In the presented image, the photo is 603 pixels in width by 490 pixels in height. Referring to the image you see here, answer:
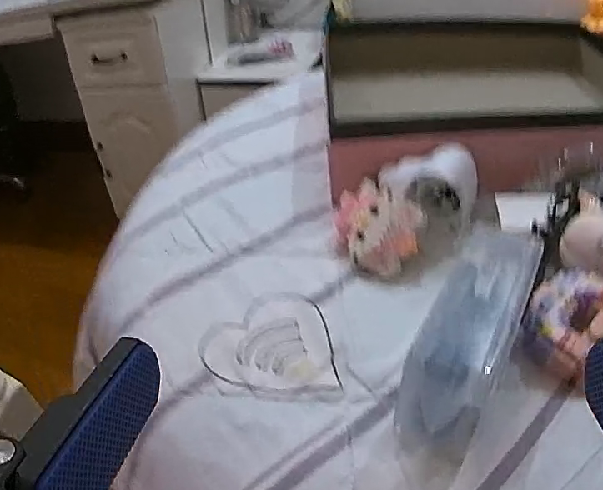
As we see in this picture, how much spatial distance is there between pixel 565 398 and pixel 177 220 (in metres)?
0.253

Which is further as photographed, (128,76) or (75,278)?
(75,278)

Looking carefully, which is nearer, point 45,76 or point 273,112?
point 273,112

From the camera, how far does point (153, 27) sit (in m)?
1.094

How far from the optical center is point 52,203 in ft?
5.576

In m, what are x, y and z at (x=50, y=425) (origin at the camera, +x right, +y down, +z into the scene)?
(-0.046, 0.033, 0.081)

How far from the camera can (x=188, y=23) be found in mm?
1233

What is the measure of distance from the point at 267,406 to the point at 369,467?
5.4 centimetres

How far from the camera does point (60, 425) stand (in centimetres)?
8.1

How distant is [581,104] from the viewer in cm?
41.8

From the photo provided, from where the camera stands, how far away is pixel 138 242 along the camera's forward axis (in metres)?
0.321

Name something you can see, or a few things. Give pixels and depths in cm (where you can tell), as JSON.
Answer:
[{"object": "clear plastic case", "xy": [468, 354]}, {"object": "clear heart-shaped dish", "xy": [276, 350]}, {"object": "pink block toy", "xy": [380, 225], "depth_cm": 27.3}]

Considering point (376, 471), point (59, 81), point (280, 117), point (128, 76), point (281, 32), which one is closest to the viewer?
point (376, 471)

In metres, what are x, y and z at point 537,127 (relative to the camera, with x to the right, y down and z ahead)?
(0.150, -0.074, 0.297)

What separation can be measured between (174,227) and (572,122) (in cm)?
26.8

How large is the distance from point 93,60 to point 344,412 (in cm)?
123.7

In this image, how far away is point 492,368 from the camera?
182 millimetres

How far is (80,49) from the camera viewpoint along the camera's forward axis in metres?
1.168
